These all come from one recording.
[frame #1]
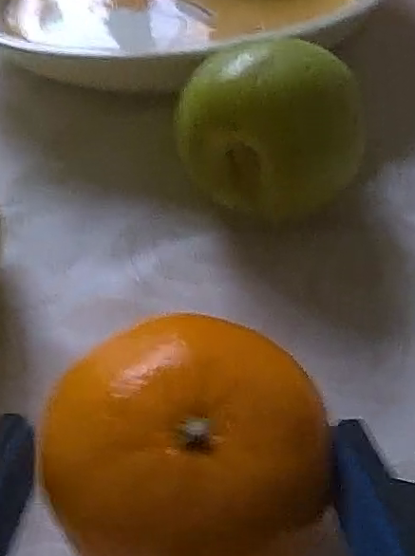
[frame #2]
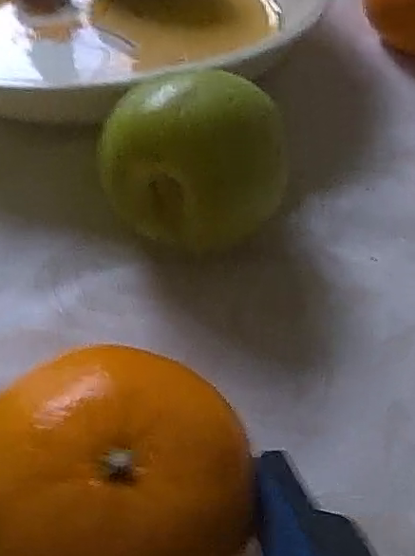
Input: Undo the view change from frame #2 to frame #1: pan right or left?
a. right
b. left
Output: a
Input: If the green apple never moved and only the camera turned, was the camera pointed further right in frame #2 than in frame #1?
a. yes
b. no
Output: a
